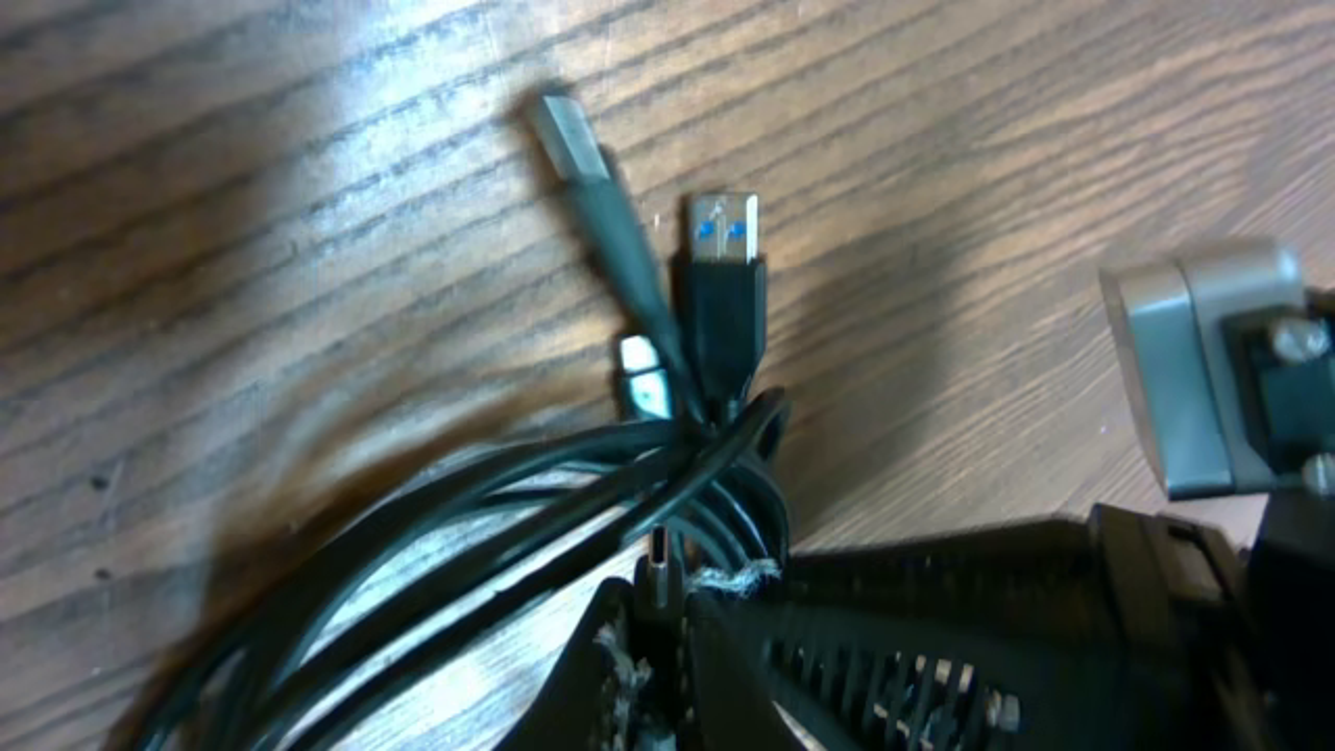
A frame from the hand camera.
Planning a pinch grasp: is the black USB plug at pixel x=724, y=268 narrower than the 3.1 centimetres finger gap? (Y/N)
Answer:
Y
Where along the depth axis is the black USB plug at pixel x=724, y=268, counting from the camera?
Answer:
Around 13.7 centimetres.
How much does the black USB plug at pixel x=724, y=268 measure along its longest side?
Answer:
around 4.7 centimetres
